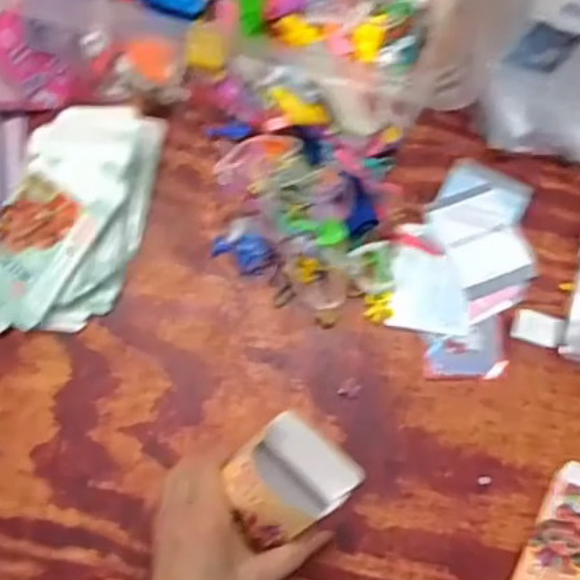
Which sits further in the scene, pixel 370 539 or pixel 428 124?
pixel 428 124

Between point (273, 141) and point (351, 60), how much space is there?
98 mm

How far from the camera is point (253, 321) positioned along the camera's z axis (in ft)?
2.01

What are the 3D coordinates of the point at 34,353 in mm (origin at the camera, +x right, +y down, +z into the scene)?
(-203, 51, 594)

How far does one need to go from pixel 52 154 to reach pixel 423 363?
1.110 feet

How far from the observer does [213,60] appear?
64.4cm

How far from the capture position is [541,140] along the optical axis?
2.137 feet

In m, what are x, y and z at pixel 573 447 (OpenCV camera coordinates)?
(0.218, 0.122, 0.597)

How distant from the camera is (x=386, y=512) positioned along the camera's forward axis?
56.8cm

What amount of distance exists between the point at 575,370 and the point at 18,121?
1.657 feet

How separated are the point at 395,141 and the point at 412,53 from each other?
0.08 meters

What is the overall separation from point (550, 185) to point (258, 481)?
358 millimetres

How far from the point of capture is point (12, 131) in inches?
25.58

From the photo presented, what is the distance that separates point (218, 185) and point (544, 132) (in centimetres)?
26.5

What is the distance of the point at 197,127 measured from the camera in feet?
2.17

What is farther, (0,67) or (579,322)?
(0,67)

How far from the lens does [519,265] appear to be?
2.091 ft

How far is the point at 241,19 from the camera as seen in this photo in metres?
0.64

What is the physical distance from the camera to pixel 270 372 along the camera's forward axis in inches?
23.30

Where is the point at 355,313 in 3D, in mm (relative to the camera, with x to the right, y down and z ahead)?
(51, 20, 617)
